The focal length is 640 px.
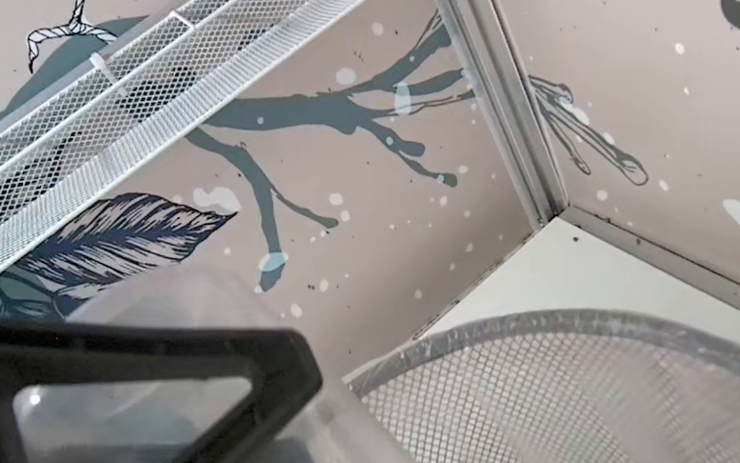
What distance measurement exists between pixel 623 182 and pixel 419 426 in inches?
17.67

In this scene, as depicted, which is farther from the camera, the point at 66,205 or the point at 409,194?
the point at 409,194

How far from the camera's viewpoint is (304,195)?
654 mm

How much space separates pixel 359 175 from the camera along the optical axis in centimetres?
67.3

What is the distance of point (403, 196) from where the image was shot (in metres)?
0.701

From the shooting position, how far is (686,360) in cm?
19.4

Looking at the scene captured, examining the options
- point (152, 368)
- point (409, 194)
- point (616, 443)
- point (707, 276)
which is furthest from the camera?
point (409, 194)

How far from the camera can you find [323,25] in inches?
19.55

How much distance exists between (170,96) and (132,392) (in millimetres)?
407

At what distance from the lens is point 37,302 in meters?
0.583

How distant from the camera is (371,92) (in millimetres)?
652

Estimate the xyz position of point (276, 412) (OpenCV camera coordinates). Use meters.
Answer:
(-0.020, 0.037, 0.137)

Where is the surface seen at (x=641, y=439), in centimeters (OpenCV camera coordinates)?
(10.3, 7.4, 23.1)

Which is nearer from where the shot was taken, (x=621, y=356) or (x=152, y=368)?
(x=152, y=368)

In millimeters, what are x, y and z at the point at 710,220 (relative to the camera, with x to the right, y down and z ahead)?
(298, -8, 545)

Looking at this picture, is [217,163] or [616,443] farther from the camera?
[217,163]

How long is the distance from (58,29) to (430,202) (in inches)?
14.99

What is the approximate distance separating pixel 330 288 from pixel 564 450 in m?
0.458

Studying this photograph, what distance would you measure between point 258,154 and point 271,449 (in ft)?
1.636

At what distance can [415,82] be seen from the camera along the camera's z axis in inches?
26.32

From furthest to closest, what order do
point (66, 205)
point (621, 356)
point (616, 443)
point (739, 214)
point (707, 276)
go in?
point (707, 276)
point (739, 214)
point (66, 205)
point (616, 443)
point (621, 356)

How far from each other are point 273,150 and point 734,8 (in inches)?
18.27

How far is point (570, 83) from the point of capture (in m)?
0.615
